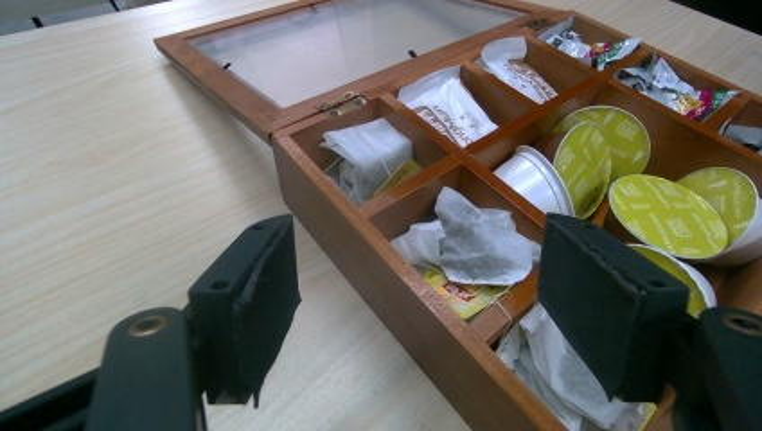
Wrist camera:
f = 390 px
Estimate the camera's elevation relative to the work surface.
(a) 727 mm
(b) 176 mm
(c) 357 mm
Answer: b
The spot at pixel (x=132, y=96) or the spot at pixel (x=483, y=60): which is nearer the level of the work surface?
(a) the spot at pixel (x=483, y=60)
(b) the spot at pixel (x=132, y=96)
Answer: b
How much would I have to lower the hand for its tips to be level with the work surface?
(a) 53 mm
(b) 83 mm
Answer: b
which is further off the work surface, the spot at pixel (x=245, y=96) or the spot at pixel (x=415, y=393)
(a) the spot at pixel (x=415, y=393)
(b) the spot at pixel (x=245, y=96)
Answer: b
